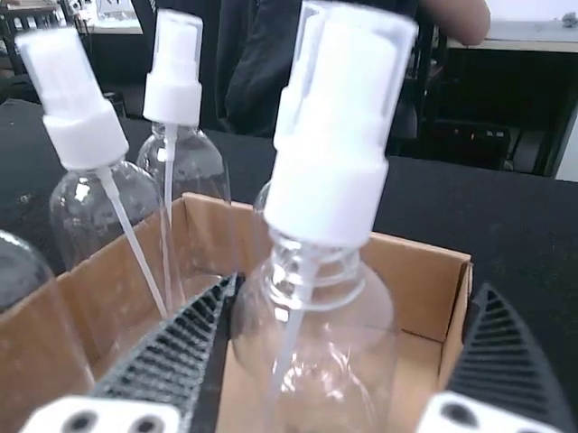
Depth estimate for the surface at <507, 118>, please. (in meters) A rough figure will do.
The depth is 1.53 meters.
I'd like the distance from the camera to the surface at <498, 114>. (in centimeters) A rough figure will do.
It's roughly 152 centimeters from the lens.
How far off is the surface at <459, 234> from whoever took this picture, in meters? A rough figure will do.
Roughly 0.26 meters.
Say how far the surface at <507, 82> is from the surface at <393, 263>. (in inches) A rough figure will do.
Roughly 61 inches in a straight line.
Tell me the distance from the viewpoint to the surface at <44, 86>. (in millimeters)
The camera is 122 millimeters from the surface at <44, 86>.
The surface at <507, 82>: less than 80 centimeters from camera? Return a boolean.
false
